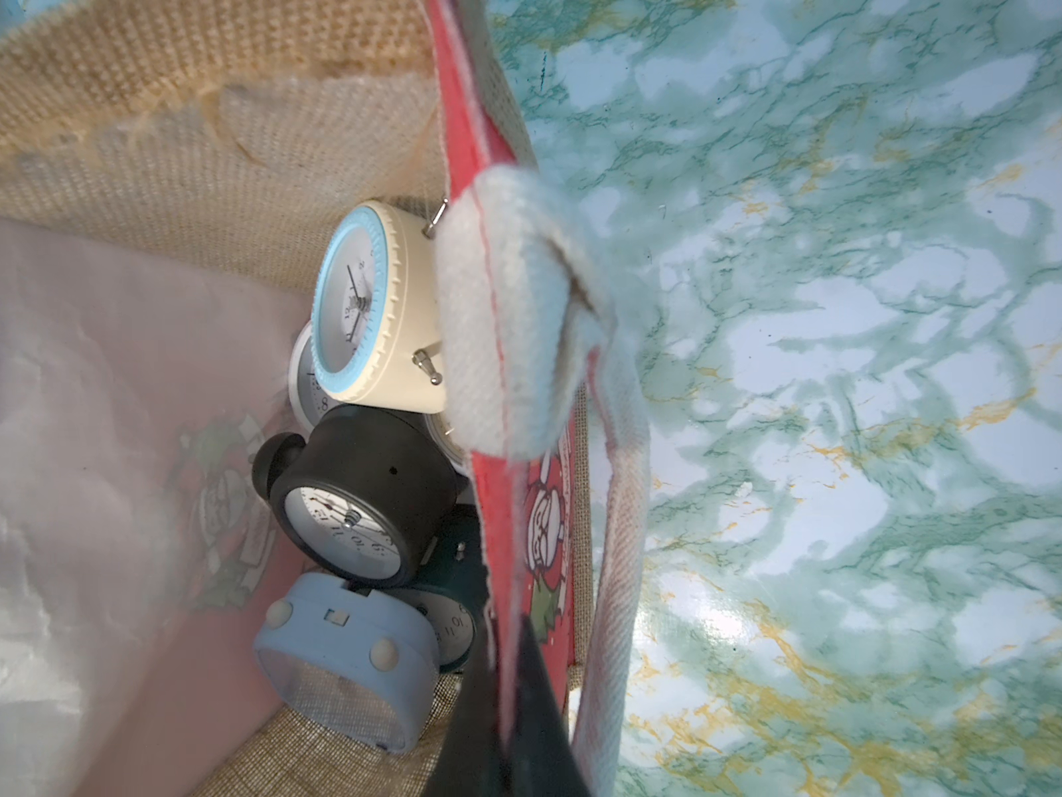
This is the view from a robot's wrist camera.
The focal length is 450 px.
> Would the black clock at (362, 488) be on the left or right hand side of a person looking over the camera's shoulder?
Left.
> Would cropping away the right half of this picture keep the black clock in view?
Yes.
